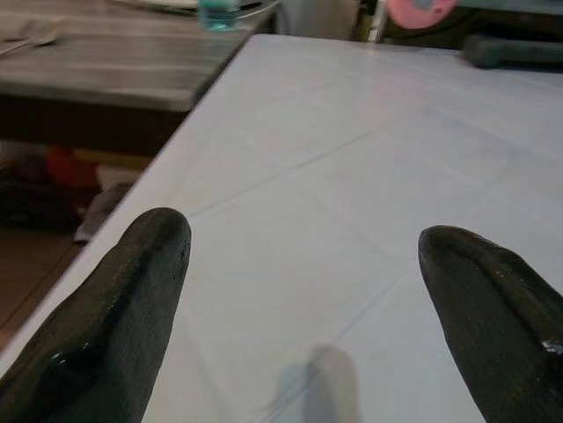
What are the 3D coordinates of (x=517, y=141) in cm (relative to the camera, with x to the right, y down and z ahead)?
(19.8, -5.9, 29.8)

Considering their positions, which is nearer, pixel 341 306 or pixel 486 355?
pixel 486 355

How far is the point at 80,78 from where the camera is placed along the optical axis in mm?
360

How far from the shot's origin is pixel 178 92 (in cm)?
34.5

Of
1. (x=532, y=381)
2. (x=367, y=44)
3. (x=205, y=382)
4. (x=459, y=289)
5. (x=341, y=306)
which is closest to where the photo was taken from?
(x=532, y=381)

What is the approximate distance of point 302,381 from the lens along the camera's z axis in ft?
0.419

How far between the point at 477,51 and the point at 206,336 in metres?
0.537

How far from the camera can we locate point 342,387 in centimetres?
12.7

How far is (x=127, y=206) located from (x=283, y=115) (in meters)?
0.160

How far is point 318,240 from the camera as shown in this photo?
0.611 feet

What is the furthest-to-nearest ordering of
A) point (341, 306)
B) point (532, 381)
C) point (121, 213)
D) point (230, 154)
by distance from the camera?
point (230, 154), point (121, 213), point (341, 306), point (532, 381)

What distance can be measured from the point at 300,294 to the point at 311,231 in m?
0.044

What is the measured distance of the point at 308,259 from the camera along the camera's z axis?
0.574ft

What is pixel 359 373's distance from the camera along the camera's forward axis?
0.131 metres

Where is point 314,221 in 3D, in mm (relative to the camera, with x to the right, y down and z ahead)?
(17, 6, 198)

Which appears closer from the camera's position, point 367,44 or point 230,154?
point 230,154

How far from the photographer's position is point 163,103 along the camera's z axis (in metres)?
0.347

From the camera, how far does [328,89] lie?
0.365 meters

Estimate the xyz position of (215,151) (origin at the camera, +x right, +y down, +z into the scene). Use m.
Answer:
(-0.048, -0.043, 0.252)

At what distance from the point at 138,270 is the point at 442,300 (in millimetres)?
72

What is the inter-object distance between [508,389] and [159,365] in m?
0.072

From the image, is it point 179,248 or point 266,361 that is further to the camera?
point 266,361

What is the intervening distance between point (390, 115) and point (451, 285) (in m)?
0.267
